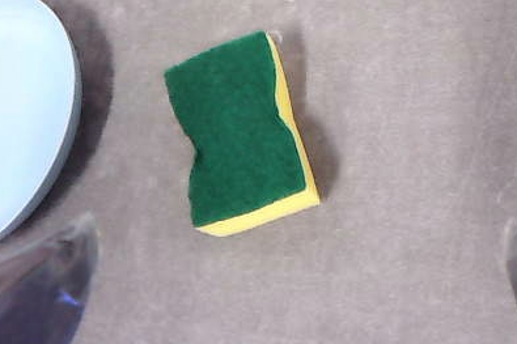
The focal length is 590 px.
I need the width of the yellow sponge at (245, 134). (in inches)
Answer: 2.3
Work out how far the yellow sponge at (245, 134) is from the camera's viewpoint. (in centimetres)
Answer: 31.8
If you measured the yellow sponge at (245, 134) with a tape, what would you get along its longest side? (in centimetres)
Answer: 10.4
